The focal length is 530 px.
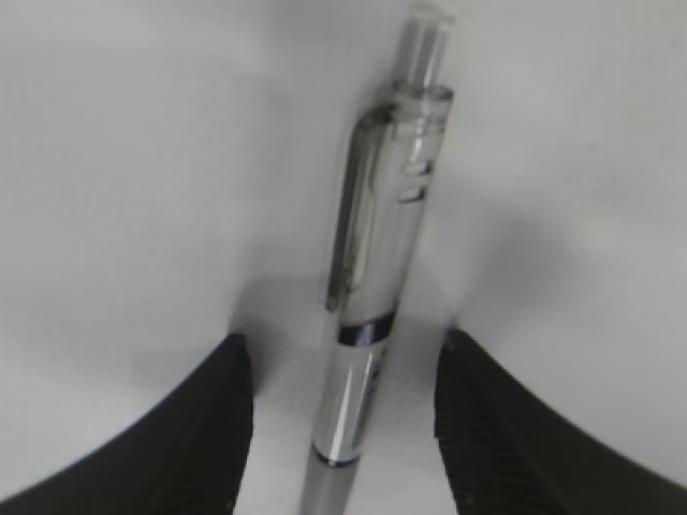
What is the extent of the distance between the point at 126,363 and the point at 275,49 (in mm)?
80

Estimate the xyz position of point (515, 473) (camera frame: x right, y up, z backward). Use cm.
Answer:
(2.3, -3.2, -7.1)

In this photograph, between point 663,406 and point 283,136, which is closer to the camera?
point 283,136

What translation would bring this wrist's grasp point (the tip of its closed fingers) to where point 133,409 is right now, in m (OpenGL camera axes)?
(-0.051, -0.017, -0.010)

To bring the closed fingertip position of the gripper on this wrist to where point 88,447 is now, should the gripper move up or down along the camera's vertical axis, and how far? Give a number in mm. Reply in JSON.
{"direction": "down", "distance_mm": 29}

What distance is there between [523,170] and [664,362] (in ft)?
0.20

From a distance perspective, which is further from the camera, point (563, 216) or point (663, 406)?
point (663, 406)

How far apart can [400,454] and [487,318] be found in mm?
47

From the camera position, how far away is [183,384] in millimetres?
92

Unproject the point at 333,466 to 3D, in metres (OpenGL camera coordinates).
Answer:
(-0.003, -0.056, -0.130)

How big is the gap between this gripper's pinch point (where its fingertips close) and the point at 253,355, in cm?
2.0

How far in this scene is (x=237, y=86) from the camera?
95 mm

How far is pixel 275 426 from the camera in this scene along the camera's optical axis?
0.441 feet

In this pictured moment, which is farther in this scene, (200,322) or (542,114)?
(200,322)

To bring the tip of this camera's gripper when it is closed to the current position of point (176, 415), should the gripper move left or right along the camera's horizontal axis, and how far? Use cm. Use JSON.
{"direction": "left", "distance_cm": 2.5}

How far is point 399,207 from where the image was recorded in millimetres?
106

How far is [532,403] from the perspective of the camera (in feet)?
0.28

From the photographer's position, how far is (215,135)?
0.10 meters

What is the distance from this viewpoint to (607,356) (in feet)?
0.41

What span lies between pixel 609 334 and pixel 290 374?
7.4 cm

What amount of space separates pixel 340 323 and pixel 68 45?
74mm

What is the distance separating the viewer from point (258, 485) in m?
0.14

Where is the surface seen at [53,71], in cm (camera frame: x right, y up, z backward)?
(-5.2, 2.9, -9.4)

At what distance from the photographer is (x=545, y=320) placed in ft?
0.39
